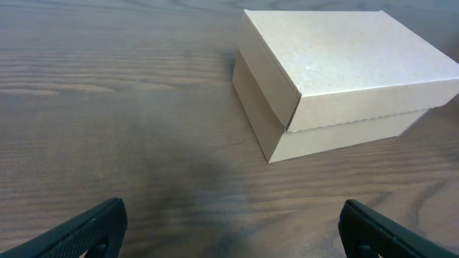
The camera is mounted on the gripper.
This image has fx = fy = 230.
Query: Tell me the sideways offset of the box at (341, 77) relative to the end effector.
[a] left 0.090m [b] right 0.090m
Result: [b] right 0.090m
Query: In the wrist cam, what up/down offset separates the end effector's pointing axis from the box?
[a] down 0.027m [b] up 0.027m
Result: [b] up 0.027m
Query: How much approach distance remains between the fingertips and the box?
[a] 0.403m [b] 0.063m [c] 0.117m [d] 0.217m
Result: [c] 0.117m
